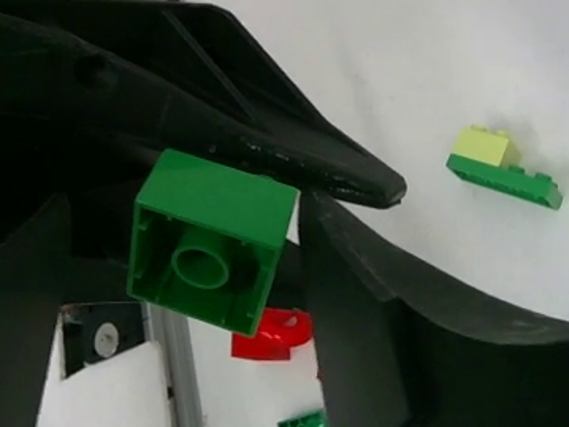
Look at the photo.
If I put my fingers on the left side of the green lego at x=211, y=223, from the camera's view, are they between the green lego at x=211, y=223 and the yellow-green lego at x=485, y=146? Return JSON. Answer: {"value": "no"}
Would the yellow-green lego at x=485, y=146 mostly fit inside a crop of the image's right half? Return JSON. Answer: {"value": "yes"}
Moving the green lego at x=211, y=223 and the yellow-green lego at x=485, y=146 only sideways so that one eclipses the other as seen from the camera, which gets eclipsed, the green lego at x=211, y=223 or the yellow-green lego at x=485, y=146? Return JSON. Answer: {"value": "the yellow-green lego"}
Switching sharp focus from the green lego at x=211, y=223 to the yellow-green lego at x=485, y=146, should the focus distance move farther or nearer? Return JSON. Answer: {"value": "farther"}
